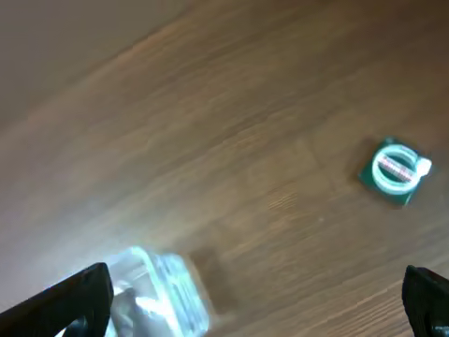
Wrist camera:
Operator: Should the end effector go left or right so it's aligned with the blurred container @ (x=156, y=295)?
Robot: left
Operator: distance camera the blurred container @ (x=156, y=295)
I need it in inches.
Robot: approximately 13.5 in
